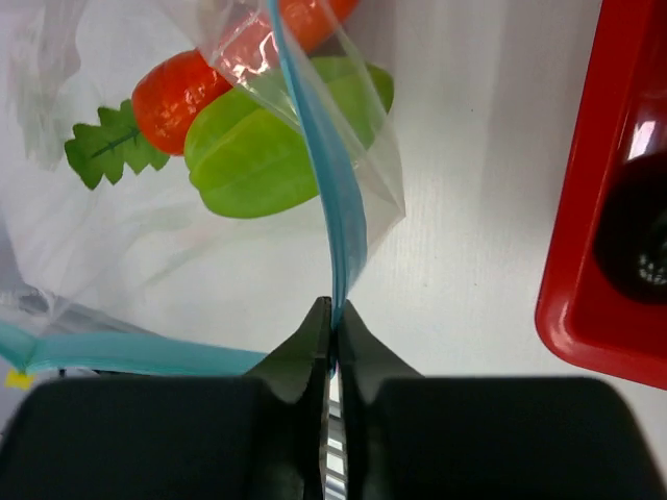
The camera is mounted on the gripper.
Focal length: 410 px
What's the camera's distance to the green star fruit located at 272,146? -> 186 mm
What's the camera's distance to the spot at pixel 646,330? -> 162 mm
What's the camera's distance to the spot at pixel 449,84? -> 226 mm
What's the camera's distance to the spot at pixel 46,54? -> 396 mm
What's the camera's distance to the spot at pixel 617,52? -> 127 mm
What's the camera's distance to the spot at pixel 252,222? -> 331 mm
